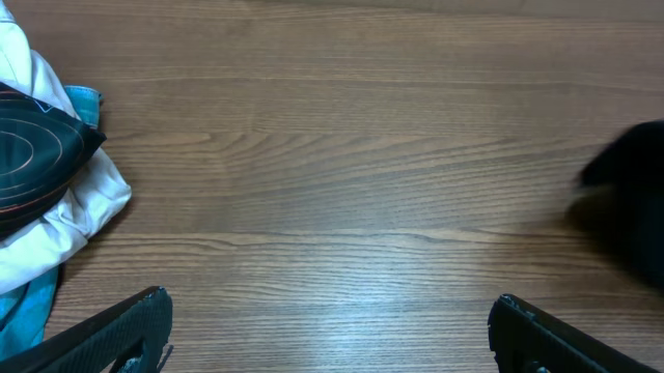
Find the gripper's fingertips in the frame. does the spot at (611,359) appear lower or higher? Lower
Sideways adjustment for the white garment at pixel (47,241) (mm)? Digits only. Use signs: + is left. 219
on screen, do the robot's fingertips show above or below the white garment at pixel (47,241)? Below
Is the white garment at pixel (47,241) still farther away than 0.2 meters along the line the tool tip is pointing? No
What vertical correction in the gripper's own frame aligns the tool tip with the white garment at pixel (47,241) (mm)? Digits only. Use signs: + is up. -78
